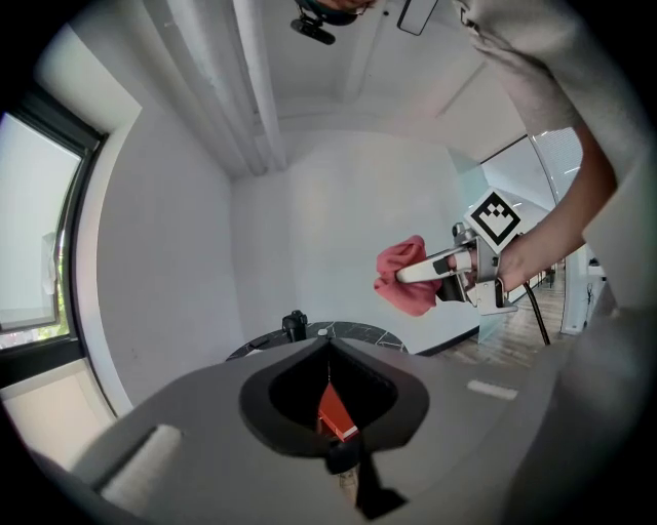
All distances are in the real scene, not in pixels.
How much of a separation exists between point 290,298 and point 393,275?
1095mm

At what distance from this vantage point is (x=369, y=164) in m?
1.290

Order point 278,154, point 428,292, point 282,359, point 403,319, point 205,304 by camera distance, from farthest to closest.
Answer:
point 403,319 > point 278,154 > point 205,304 > point 428,292 > point 282,359

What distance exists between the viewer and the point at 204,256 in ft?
2.736

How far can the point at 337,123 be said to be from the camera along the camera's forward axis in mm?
1310

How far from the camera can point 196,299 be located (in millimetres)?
705

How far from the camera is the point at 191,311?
0.645 m

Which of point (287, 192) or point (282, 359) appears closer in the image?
point (282, 359)

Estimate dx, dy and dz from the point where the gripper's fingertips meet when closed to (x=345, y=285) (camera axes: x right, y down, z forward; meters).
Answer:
(0.128, 0.129, 1.108)

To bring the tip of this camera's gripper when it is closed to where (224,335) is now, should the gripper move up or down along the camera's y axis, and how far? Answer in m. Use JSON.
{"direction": "down", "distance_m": 0.455}

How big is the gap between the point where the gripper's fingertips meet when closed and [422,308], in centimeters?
16.1

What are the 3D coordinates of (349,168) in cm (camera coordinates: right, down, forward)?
(19.3, -85.9, 127.8)

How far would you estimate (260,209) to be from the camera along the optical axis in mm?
1234

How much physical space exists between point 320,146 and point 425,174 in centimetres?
109.7

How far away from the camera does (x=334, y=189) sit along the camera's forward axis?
1.259 m

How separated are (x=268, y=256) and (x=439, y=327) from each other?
1.679 meters

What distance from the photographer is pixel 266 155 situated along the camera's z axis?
104.2 cm

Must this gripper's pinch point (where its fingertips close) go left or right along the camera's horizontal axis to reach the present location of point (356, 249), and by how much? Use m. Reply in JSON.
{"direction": "right", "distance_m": 0.221}

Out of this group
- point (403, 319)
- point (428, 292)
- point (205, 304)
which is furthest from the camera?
point (403, 319)

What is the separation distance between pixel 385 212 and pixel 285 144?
3.850 feet

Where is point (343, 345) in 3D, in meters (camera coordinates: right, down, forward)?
(0.010, 0.054, 0.095)

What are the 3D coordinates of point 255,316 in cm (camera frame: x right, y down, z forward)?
(-61.1, 44.9, 118.6)

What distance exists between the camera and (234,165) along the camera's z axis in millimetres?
1030

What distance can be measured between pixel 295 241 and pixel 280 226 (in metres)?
0.181

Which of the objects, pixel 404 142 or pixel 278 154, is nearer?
pixel 278 154

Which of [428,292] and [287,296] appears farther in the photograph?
[287,296]

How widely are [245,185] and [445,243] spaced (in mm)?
1947
